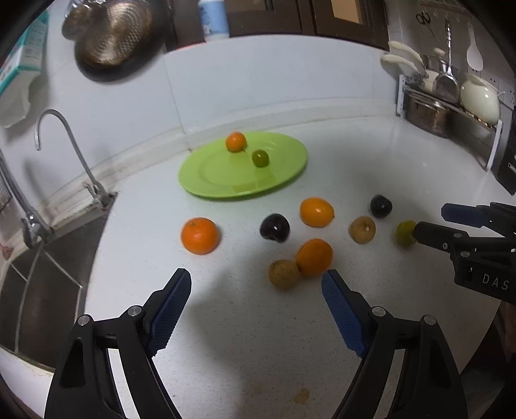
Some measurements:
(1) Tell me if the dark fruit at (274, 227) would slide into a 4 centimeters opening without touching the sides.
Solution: Yep
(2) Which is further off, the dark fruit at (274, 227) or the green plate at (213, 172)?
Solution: The green plate
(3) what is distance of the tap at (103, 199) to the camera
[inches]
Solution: 13.3 inches
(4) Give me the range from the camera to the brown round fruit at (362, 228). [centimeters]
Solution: 17.4 centimeters
